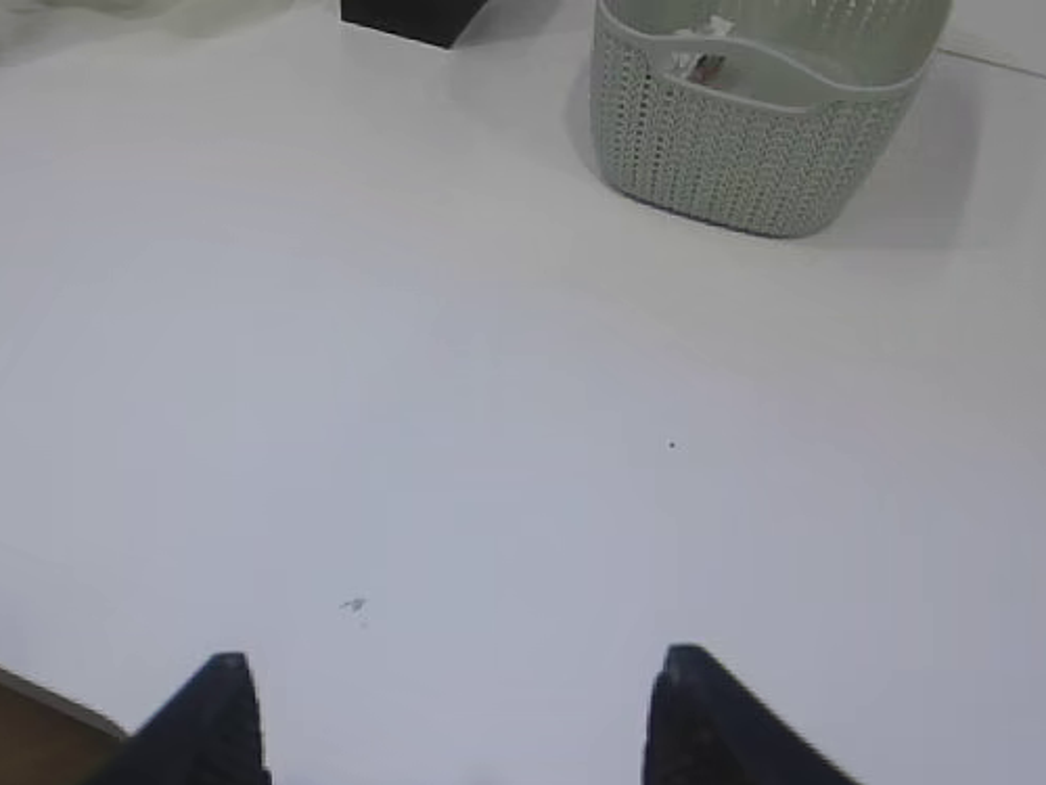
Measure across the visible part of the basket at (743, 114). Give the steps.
Real size ≈ 13.8 cm
Opposite edges: (593, 118), (900, 118)
Size in pixels = 900 − 593 = 307 px
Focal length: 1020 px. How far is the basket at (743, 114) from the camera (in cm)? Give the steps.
Depth = focal length × real size / size in pixels = 1020 × 13.8 / 307 = 45.9 cm
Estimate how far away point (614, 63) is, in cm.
46.9
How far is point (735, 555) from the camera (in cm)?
39.2
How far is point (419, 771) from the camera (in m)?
0.34
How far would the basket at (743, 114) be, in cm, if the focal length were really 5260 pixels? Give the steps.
Depth = focal length × real size / size in pixels = 5260 × 13.8 / 307 = 236.4 cm
